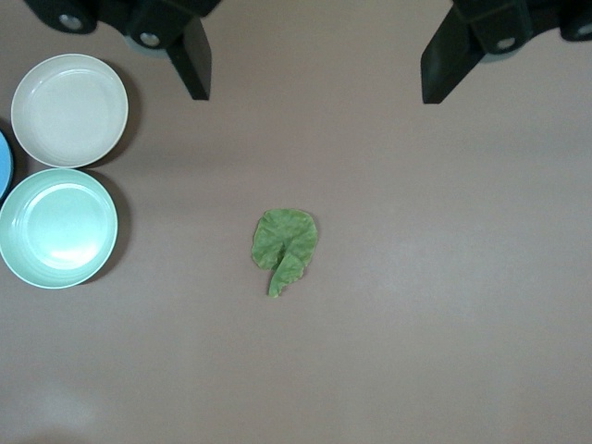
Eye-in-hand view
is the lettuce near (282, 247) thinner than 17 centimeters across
Yes
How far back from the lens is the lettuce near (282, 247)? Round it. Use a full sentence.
The range from the camera to the lettuce near (282, 247) is 60 centimeters.
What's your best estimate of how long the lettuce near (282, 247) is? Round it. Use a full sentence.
Along its longest axis, the lettuce near (282, 247) measures 15 centimeters.
